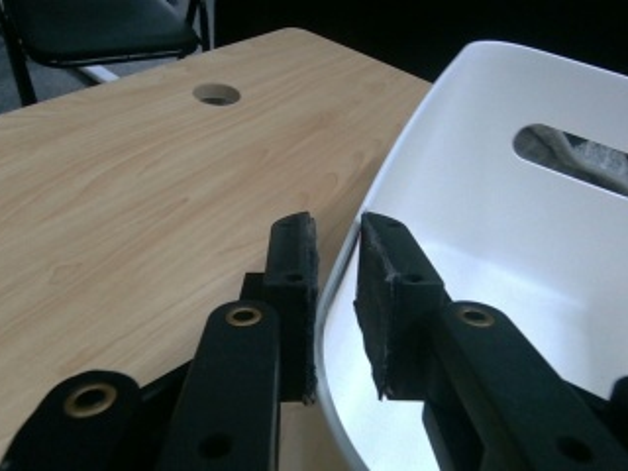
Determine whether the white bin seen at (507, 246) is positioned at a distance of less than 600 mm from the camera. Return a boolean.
True
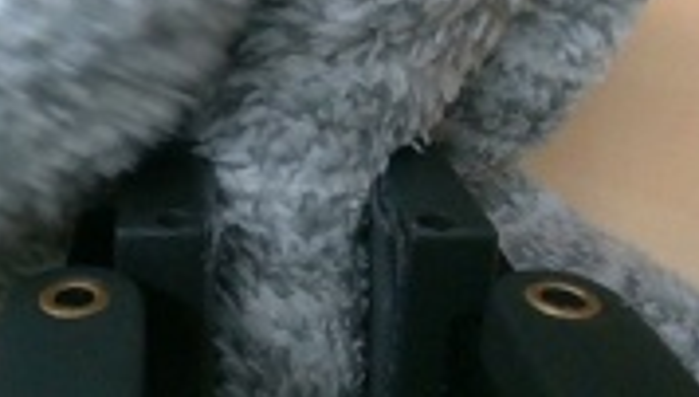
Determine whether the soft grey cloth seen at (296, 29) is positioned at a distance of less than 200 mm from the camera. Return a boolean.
True
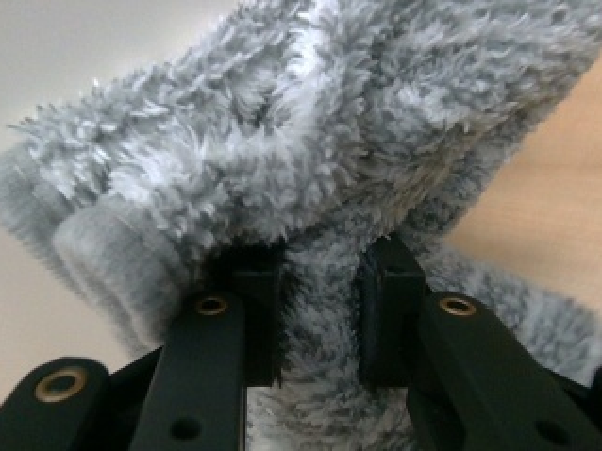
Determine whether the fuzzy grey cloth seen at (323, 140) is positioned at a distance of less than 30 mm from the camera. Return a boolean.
False
